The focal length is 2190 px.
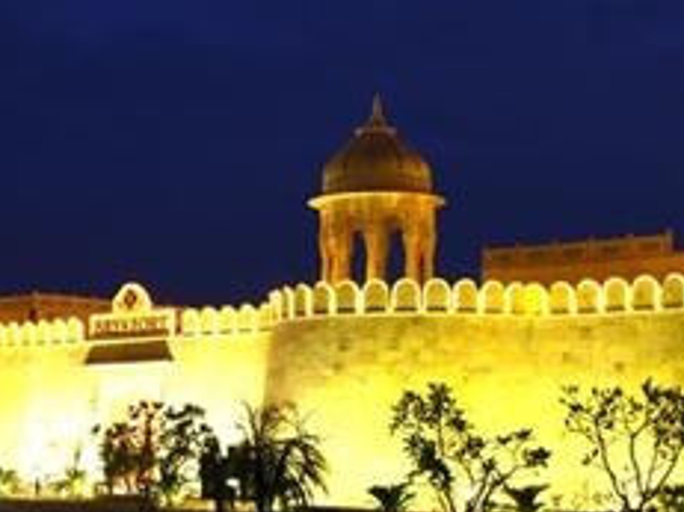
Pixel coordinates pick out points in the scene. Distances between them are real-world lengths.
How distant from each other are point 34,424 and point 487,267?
316 inches

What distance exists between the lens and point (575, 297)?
27.9 metres

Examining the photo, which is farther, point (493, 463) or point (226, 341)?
point (226, 341)

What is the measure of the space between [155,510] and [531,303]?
5472 millimetres

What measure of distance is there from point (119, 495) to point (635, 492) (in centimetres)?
828

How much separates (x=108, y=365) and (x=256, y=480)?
1546cm

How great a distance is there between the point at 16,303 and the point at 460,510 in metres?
19.4

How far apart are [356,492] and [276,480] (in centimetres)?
930

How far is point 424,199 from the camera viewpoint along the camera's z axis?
100 ft

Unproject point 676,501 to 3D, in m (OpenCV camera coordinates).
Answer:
(3.80, 2.80, 25.35)

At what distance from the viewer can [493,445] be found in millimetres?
27420

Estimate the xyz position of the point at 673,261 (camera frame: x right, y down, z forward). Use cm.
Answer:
(510, 9, 3423)

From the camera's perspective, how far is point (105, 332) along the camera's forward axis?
34.3 meters

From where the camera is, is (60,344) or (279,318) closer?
(279,318)

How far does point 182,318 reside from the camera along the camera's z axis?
3308cm

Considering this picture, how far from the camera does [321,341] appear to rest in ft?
93.2

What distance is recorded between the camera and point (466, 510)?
84.4ft

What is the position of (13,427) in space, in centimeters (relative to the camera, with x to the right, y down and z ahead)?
(-537, 281, 3552)

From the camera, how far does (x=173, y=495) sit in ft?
92.7

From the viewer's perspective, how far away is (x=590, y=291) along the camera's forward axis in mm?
27788

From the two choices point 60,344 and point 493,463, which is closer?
point 493,463
